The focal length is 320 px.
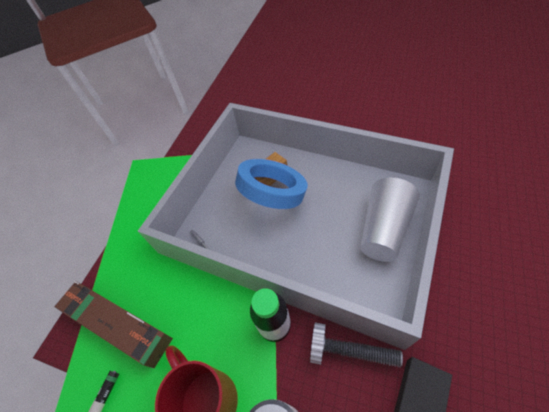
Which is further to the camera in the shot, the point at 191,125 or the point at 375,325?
the point at 191,125

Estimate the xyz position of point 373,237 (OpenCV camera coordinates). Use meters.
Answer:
(0.137, 0.043, 0.442)

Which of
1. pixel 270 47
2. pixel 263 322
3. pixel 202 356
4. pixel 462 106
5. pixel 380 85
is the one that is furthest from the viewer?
pixel 270 47

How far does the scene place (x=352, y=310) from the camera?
0.379m

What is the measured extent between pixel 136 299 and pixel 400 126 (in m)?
0.573

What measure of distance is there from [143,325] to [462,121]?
2.194 ft

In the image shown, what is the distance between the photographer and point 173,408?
1.235 ft

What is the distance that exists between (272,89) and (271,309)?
549 mm

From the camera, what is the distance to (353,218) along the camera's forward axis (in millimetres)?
531

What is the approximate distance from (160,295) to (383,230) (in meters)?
0.347

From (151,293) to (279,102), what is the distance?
1.558 ft

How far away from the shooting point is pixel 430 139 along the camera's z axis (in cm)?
61.2

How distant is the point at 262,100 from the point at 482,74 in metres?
0.485

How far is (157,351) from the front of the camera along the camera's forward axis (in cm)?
42.8

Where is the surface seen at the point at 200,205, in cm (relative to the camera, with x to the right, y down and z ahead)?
(-13.5, -0.1, 57.8)

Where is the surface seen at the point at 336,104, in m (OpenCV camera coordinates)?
(0.135, -0.220, 0.694)

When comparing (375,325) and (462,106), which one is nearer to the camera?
(375,325)

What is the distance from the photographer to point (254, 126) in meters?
0.624

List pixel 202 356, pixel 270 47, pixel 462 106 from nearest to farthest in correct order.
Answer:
1. pixel 202 356
2. pixel 462 106
3. pixel 270 47

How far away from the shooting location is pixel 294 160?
61.4cm

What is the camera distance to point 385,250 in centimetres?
44.3

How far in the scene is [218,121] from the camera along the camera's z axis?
59.0cm

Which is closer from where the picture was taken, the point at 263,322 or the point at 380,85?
the point at 263,322
